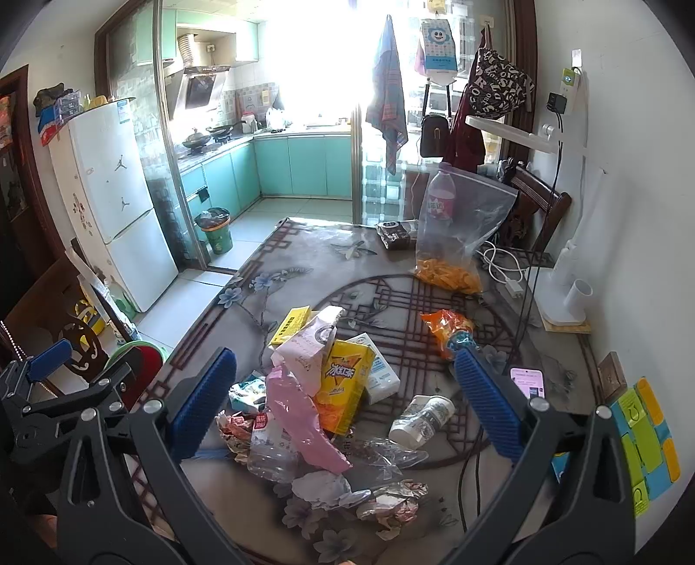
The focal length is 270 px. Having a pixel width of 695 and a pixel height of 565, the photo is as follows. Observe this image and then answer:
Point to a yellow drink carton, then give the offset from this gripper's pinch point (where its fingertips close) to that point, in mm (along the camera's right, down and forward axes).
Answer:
(343, 383), offset (-4, 114, 211)

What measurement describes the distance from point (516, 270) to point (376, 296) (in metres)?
0.400

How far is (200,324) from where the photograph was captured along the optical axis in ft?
1.663

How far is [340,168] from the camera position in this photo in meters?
2.618

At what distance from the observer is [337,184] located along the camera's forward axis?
273.0cm

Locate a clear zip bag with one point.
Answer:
[460, 226]

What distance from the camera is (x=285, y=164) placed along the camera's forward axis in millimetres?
2701

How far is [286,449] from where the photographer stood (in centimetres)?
26.0

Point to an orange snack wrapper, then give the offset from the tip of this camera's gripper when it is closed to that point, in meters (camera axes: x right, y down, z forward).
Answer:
(447, 328), offset (0.174, 0.061, 0.302)

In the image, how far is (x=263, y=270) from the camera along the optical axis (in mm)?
652

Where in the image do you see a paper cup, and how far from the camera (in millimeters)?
[422, 420], 305 millimeters

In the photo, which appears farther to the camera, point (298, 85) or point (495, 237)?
point (298, 85)

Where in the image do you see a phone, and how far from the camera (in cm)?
(527, 383), 35.5 cm

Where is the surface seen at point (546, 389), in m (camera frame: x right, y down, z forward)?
(0.362, 0.212, 0.348)

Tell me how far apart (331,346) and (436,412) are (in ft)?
0.594

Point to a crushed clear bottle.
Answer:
(270, 452)

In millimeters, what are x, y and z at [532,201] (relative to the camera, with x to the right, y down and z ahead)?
(665, -253, 759)

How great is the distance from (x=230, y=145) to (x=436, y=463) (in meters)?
2.768

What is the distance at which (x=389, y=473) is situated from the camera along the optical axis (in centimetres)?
25.6

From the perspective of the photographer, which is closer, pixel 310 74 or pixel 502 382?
pixel 502 382

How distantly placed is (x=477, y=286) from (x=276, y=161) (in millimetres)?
2704

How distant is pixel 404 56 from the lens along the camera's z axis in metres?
0.821

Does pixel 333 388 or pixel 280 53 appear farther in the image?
pixel 280 53
